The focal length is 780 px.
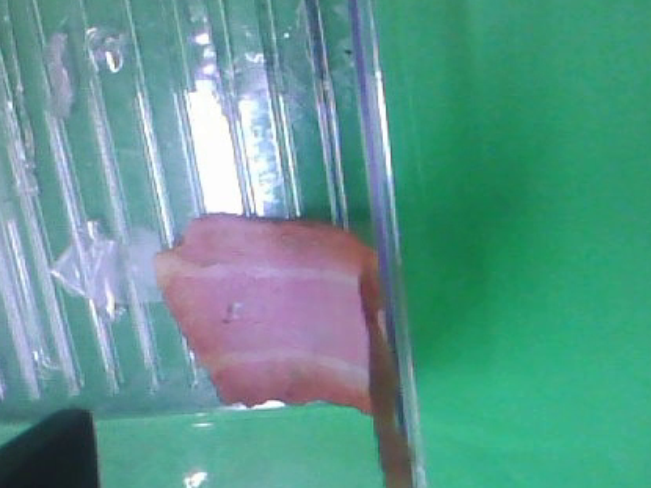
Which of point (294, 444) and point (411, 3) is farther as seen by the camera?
point (294, 444)

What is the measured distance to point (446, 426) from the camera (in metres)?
0.21

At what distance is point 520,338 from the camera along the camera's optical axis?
200mm

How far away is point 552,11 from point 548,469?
0.12 m

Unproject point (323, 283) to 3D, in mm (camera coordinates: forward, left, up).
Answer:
(191, 0, -10)

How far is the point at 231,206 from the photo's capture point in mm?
200

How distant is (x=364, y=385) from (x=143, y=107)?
8.7 cm

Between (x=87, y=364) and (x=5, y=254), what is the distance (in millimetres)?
35

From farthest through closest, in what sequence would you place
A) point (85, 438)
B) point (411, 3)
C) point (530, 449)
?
point (530, 449)
point (411, 3)
point (85, 438)

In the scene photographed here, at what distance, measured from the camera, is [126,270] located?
20.7cm

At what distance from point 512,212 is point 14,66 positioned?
0.13 metres

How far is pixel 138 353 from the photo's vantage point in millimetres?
213

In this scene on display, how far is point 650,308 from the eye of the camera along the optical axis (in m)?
0.19

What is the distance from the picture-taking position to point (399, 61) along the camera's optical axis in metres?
0.19

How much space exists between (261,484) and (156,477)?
0.03 m

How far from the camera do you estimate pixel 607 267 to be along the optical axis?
0.630ft

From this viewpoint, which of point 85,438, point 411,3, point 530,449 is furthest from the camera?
point 530,449

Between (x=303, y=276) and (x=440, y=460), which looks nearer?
(x=303, y=276)

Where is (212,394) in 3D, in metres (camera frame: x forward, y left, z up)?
(0.212, 0.030, -0.040)

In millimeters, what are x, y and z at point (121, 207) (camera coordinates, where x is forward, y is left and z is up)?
(207, 52, 9)

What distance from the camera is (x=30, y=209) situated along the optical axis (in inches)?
8.27

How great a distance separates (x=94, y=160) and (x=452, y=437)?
0.12 m

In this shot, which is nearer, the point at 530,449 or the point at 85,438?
the point at 85,438
